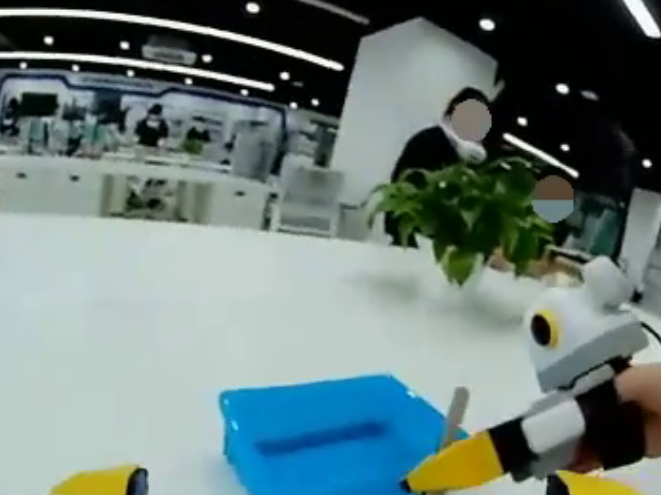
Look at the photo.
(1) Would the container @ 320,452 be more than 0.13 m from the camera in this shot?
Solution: Yes
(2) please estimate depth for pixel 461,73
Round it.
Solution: ~3.2 m
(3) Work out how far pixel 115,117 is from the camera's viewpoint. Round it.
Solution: ~4.5 m
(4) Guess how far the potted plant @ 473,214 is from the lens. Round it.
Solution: ~0.7 m
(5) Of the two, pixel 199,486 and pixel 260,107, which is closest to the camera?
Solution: Pixel 199,486
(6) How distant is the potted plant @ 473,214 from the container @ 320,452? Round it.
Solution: ~0.5 m
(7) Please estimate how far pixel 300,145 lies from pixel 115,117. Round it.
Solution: ~2.5 m
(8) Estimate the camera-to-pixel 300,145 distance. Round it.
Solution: ~5.2 m
